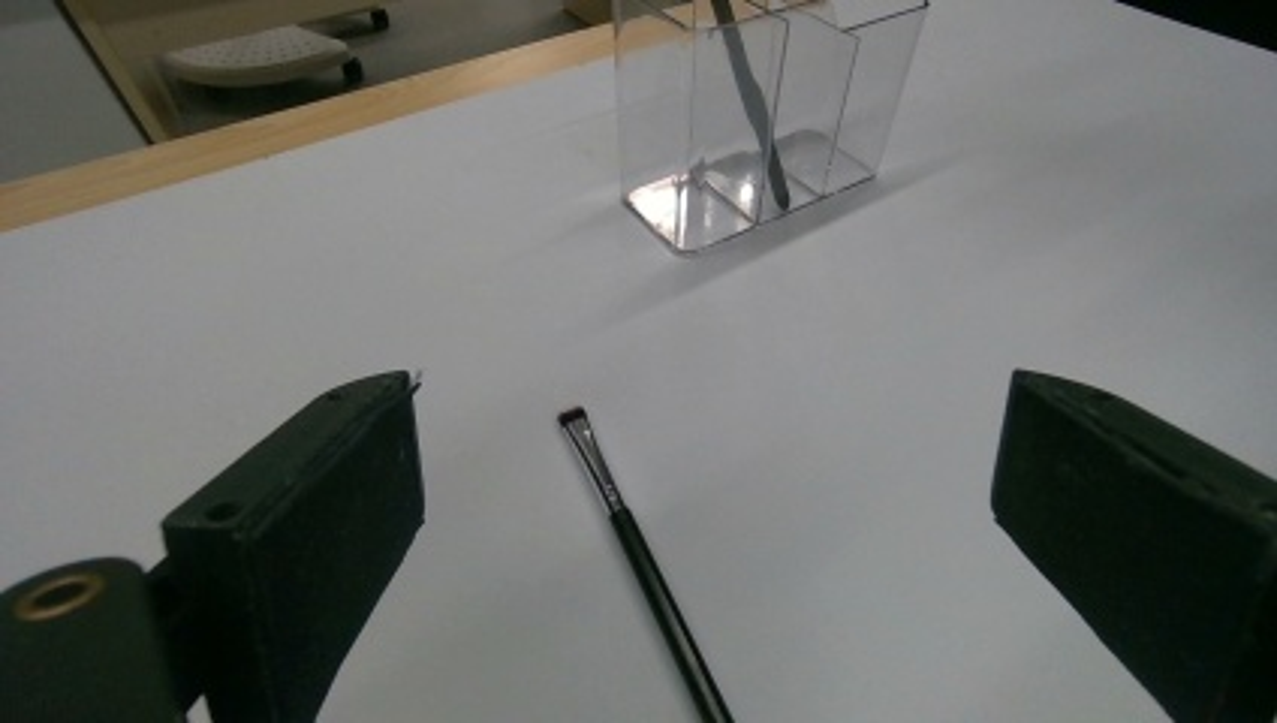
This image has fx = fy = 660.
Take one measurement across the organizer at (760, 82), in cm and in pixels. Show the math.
True size ≈ 13.2 cm
Edge pixels: (618, 126), (889, 126)
Size in the image = 889 - 618 = 271 px
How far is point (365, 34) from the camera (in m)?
1.91
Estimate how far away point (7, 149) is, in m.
1.07
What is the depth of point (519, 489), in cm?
22.0
